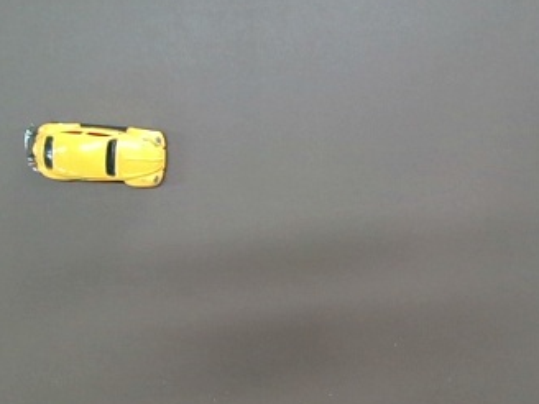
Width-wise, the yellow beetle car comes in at 4.5 cm.
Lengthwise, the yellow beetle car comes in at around 11.3 cm.
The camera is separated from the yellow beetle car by 50.2 cm.
